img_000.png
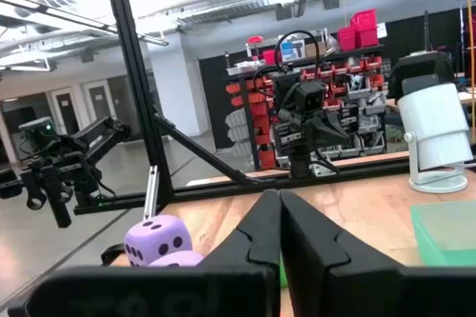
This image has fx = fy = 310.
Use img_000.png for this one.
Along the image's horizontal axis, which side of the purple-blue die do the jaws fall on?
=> Right
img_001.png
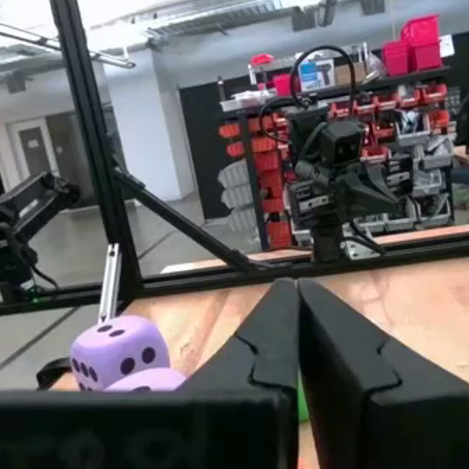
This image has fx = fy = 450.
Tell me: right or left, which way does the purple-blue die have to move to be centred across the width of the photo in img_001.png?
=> Right
